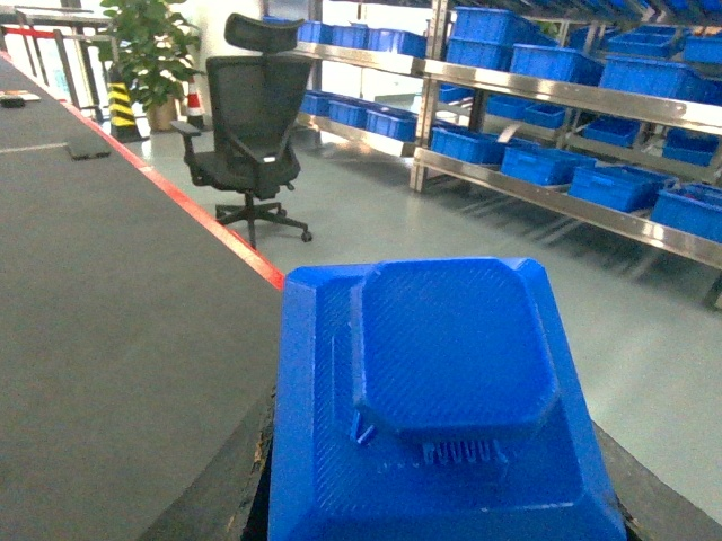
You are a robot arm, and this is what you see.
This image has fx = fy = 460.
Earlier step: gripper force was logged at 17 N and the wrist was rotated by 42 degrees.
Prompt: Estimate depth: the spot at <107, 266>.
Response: 28.1 inches

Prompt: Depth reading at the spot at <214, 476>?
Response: 2.6 inches

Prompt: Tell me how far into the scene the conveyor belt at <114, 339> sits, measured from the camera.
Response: 22.1 inches

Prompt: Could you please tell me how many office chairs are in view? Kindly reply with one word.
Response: One

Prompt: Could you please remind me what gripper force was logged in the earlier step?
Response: The gripper force was logged at 17 N.

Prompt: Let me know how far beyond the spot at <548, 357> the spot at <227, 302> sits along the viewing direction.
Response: 23.1 inches

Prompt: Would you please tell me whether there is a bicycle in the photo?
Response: No, there is no bicycle in the photo.

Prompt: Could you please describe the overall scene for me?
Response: A blue object is close to the camera, with a dark, flat surface with a red edge stretching away on the left. Behind it, metal shelves holding many blue bins stand on a pale floor. A desk chair and a leafy plant can be seen in the background.

